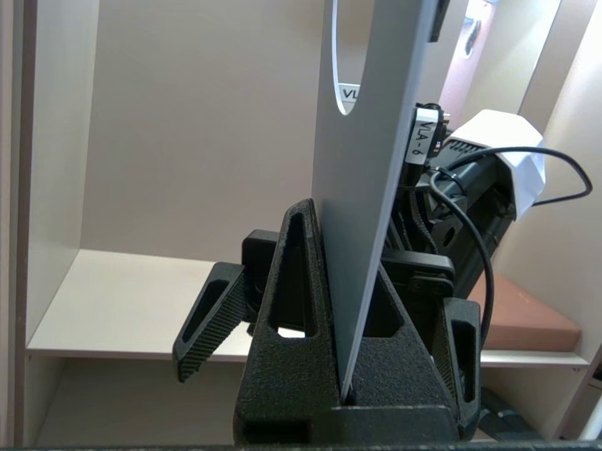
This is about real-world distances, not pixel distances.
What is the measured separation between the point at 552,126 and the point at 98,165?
4.551 feet

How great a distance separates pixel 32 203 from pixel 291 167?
0.709m

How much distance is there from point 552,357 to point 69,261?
134.4 cm

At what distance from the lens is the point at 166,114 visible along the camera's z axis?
105.3 cm

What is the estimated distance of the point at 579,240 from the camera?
4.116 feet

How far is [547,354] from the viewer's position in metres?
1.197

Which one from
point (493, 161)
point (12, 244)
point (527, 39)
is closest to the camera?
point (493, 161)

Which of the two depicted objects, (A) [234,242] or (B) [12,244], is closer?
(B) [12,244]

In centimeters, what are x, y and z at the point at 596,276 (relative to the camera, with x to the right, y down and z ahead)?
(84.8, 14.8, 121.4)

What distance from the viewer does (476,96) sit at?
1464 mm

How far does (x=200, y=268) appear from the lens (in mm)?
1165

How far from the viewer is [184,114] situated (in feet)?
3.500

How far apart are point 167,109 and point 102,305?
52.1 centimetres

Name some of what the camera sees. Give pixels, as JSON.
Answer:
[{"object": "sign", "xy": [361, 188]}]

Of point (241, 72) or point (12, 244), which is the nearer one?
point (12, 244)

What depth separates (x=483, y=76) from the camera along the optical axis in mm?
1449

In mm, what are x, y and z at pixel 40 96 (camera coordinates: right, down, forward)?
(-415, -206, 621)

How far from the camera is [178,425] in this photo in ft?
3.330
